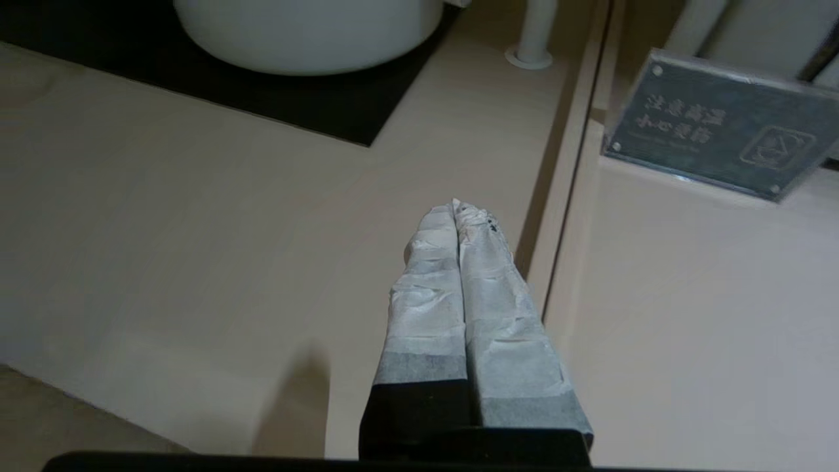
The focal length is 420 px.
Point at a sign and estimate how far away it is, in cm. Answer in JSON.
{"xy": [717, 128], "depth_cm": 34.3}
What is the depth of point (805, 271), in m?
0.323
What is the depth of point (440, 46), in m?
0.492
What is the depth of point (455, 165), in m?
0.381
